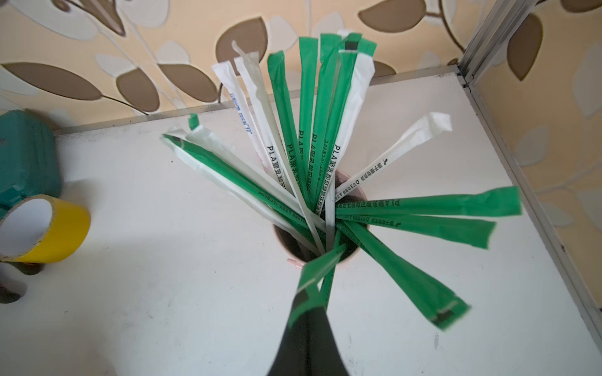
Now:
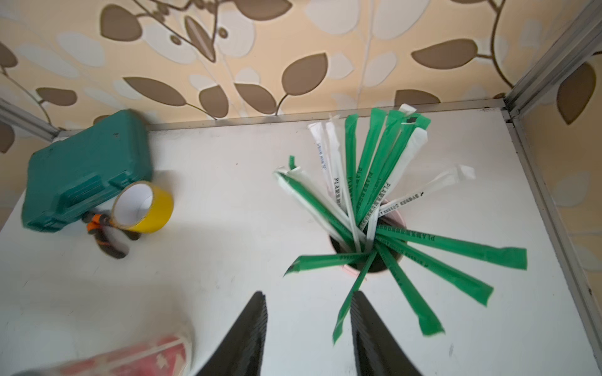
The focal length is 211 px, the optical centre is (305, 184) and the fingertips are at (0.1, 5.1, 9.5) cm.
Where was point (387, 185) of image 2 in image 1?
[337, 148]
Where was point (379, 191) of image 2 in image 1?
[330, 159]
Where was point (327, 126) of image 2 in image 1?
[237, 64]
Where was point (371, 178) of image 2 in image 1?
[317, 142]
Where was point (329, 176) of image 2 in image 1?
[259, 143]
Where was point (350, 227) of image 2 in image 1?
[300, 211]
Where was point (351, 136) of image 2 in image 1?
[281, 84]
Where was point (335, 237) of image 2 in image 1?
[283, 226]
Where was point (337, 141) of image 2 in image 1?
[252, 83]
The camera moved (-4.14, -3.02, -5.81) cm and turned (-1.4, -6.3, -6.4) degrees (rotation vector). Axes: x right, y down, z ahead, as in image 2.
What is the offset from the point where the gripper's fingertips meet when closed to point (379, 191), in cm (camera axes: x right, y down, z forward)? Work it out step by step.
Same point in image 1: (330, 159)
Lens distortion: small
With the camera's turn undone = (330, 159) rotated by (1.4, 6.3, 6.4) degrees = (357, 158)
Parallax in y = 158 - 191 = -33 px
Pixels from centre = 158 - 184 = -26 px
Depth = (focal length · move down - pixels from centre · move ahead) / parallax = (211 · (-3.02) - (-26) · (-5.81)) / (-33) = (-637.22 - 151.06) / (-33) = -788.28 / (-33) = 23.9 cm
Right of the camera = (x - centre x) · depth / focal length = (379 - 305) · 23.9 / 211 = 8.4 cm
Down from the camera = (y - centre y) · depth / focal length = (191 - 184) · 23.9 / 211 = 0.8 cm
From the fingertips = (right, down, depth) - fingertips = (8.4, 0.8, 23.9) - (0.1, 5.1, 9.5) = (8.3, -4.3, 14.4) cm
Is that point where the fingertips would close? no
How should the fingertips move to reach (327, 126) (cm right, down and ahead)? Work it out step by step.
Same point in image 1: (237, 64)
Lens distortion: small
With the camera's turn undone = (237, 64) rotated by (1.4, 6.3, 6.4) degrees = (275, 55)
Parallax in y = 55 - 126 = -71 px
Pixels from centre = 55 - 184 = -129 px
Depth = (focal length · move down - pixels from centre · move ahead) / parallax = (211 · (-3.02) - (-129) · (-5.81)) / (-71) = (-637.22 - 749.49) / (-71) = -1386.71 / (-71) = 19.5 cm
Right of the camera ≈ 2.1 cm
Down from the camera ≈ -5.0 cm
From the fingertips = (right, down, depth) - fingertips = (2.1, -5.0, 19.5) - (0.1, 5.1, 9.5) = (2.0, -10.1, 10.0) cm
Is that point where the fingertips would close? no
